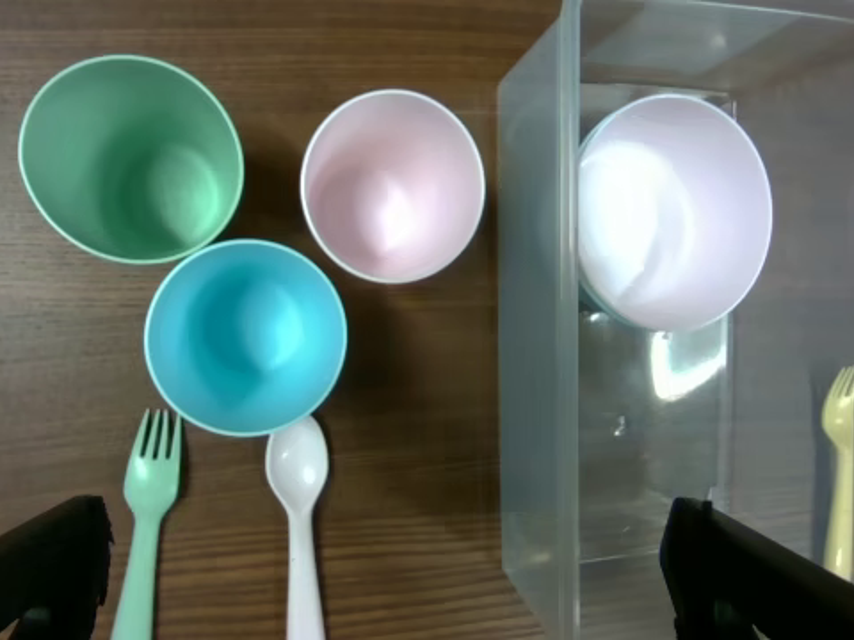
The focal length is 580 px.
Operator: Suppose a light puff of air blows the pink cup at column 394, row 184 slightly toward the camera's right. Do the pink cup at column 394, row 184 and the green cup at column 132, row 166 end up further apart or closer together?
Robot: further apart
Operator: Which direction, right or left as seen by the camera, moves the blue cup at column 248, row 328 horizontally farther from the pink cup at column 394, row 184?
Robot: left
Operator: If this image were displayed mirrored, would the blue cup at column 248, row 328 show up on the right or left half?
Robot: right
